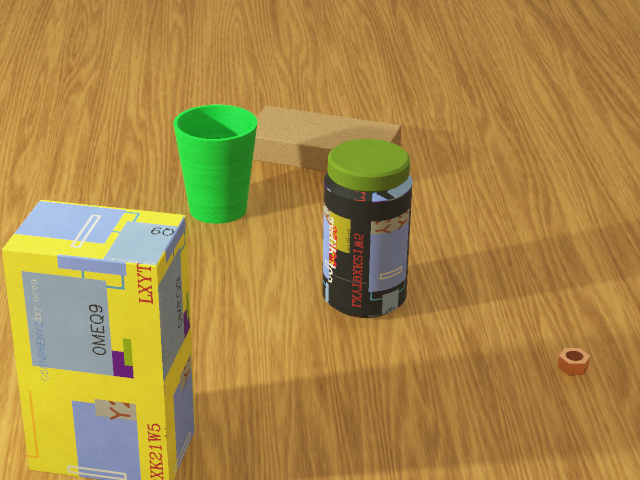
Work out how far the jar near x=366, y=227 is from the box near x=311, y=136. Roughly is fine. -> Measured point to point, the jar near x=366, y=227 and the box near x=311, y=136 are 27 centimeters apart.
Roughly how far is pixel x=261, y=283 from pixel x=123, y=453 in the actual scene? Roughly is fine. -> A straight line from pixel x=261, y=283 to pixel x=123, y=453 would be 25 centimeters long.
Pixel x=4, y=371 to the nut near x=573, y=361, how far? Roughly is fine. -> From pixel x=4, y=371 to the nut near x=573, y=361 it is 40 centimeters.
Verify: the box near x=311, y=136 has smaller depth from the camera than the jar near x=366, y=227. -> Nope.
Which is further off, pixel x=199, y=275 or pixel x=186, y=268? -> Of pixel x=199, y=275 and pixel x=186, y=268, the one with the larger depth is pixel x=199, y=275.
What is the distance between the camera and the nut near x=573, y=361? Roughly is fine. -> In camera coordinates, the nut near x=573, y=361 has a depth of 96 centimeters.
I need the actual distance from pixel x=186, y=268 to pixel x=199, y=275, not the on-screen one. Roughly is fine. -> The Euclidean distance from pixel x=186, y=268 to pixel x=199, y=275 measures 24 centimeters.
